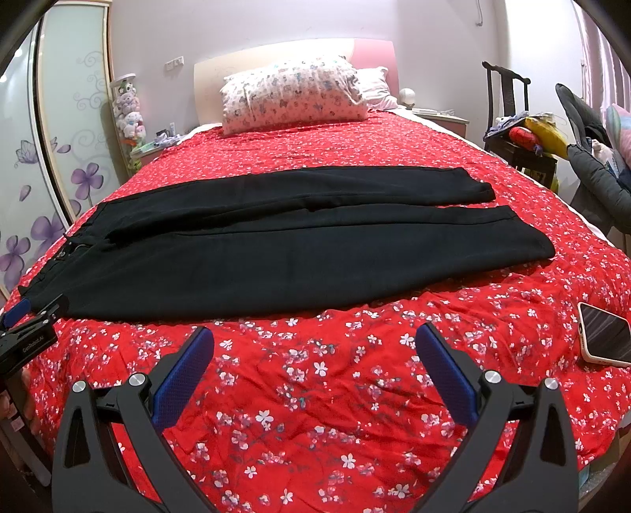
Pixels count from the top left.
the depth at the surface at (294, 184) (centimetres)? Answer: Around 40.4 centimetres.
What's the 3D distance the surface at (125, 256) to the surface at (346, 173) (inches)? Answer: Around 16.0 inches.
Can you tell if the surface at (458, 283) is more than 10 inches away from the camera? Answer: No.
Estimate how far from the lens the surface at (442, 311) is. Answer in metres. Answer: Around 0.171 metres.
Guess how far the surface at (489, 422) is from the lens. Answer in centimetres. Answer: Around 4.1 centimetres.
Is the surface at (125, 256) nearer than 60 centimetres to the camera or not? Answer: Yes.
